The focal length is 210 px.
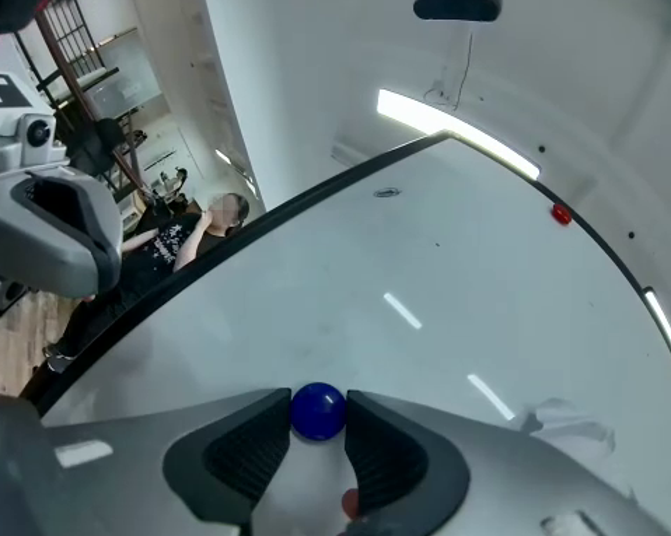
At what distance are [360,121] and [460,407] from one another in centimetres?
326.1

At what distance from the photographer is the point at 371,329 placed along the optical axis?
12.5cm

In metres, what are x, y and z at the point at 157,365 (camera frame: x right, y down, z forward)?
(-0.118, 0.063, 0.104)

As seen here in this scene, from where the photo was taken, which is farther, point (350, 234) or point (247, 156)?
point (247, 156)

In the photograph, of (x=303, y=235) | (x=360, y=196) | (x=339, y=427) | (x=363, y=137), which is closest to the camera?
(x=339, y=427)

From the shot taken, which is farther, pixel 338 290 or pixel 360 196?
pixel 360 196

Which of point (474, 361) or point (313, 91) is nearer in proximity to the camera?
point (474, 361)

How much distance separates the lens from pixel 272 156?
8.971 ft

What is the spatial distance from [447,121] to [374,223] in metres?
1.574

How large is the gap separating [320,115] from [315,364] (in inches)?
133.44

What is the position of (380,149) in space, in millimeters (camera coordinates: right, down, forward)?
(610, -1597, 2664)

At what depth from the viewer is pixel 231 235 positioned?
16.6 cm

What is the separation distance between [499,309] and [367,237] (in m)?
0.113

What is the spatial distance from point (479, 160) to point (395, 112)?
1601 mm

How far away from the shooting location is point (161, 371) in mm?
102

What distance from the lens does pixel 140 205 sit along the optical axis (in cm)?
196.4

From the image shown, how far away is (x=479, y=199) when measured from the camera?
0.660ft

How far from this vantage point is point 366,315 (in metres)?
0.130

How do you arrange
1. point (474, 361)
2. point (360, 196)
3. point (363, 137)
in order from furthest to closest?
1. point (363, 137)
2. point (360, 196)
3. point (474, 361)

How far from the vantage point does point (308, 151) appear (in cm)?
300.9

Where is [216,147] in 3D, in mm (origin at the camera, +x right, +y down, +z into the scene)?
(-3087, -3283, 4792)

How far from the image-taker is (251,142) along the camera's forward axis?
242.6 centimetres

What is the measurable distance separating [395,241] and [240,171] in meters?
5.456
